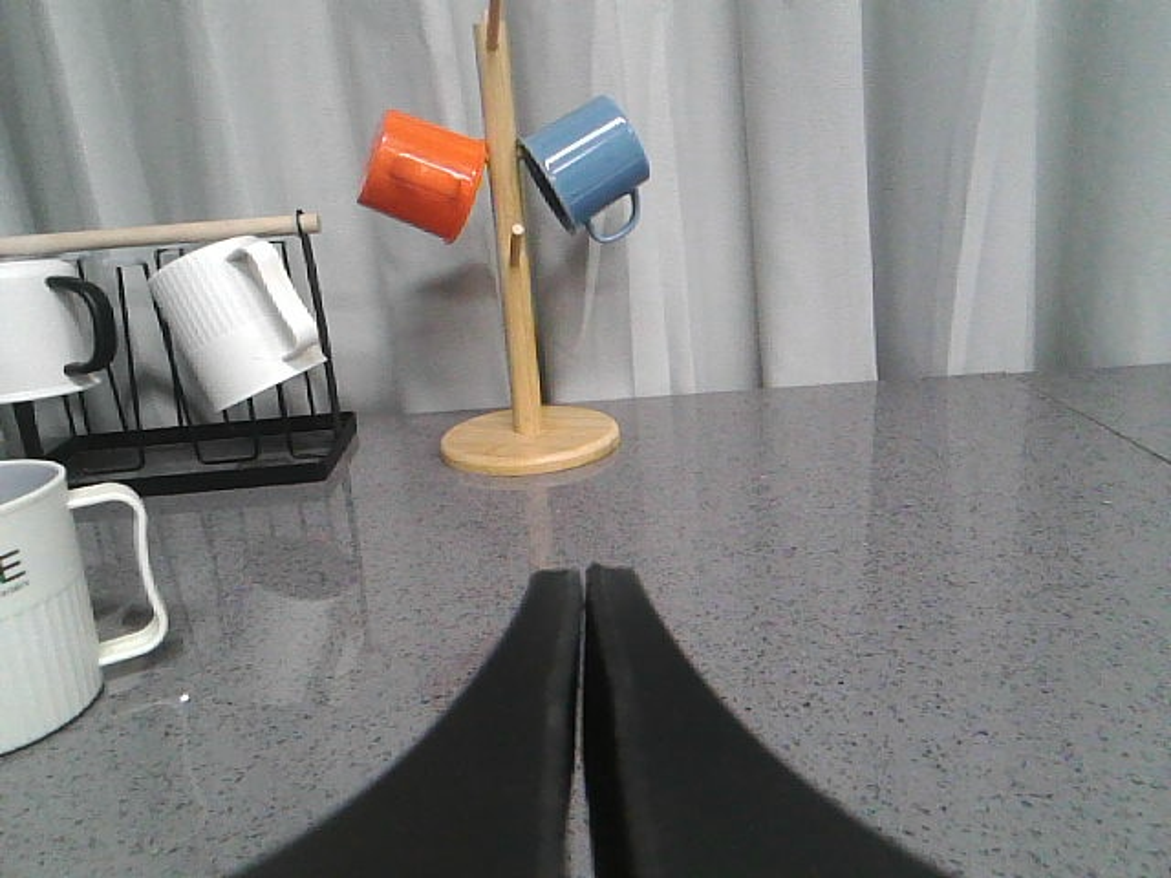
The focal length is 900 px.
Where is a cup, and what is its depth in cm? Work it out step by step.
Position in the image: (425, 169)
Edges: (370, 158), (475, 195)
Size in the image = sqrt((475 - 370)^2 + (195 - 158)^2) = 111 px
True size: about 7.2 cm
Distance = focal length * true size / size in the image = 900 * 7.2 / 111 = 58.4 cm
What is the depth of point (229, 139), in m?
0.75
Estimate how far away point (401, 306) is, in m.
0.78
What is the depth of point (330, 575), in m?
0.48
